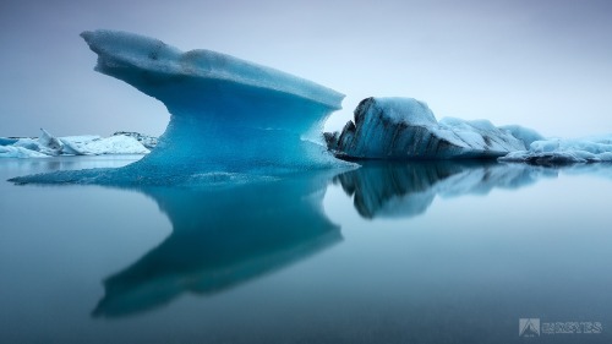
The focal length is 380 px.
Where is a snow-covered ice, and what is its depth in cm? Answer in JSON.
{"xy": [214, 114], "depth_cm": 507.4}
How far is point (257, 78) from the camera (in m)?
4.687
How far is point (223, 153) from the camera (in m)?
5.142
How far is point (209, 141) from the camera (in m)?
5.111
